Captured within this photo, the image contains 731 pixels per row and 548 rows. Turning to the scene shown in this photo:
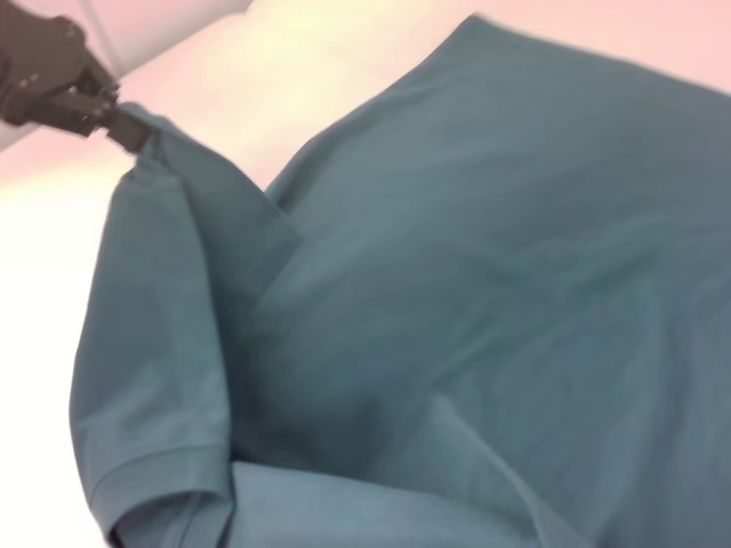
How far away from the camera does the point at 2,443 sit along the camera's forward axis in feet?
1.589

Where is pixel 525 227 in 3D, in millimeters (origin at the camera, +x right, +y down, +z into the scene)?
(110, -35, 499)

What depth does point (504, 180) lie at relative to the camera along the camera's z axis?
0.538 m

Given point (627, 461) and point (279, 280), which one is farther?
point (279, 280)

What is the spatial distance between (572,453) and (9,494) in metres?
0.357

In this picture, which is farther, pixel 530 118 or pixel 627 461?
pixel 530 118

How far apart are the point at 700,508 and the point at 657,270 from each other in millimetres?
159

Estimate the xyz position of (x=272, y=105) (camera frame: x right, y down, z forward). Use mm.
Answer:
(-100, -170, 690)

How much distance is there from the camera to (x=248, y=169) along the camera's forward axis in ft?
2.061

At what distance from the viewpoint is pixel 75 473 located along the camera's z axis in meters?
0.460

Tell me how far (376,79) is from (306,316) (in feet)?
0.964

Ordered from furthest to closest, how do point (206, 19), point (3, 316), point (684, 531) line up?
point (206, 19) > point (3, 316) > point (684, 531)

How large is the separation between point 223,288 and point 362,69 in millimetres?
303

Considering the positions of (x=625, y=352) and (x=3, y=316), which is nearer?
(x=625, y=352)

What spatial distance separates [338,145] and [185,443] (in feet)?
1.115

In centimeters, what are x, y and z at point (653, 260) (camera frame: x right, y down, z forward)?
(18.3, -1.0, 45.4)

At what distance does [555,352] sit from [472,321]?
0.189 feet

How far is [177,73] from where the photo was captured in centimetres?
77.5

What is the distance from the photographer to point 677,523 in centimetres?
34.3

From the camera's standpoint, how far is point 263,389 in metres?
0.457

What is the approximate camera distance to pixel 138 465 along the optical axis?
1.110 feet

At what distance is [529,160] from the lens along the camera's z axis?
0.546 m

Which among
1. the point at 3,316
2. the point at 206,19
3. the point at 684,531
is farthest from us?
the point at 206,19
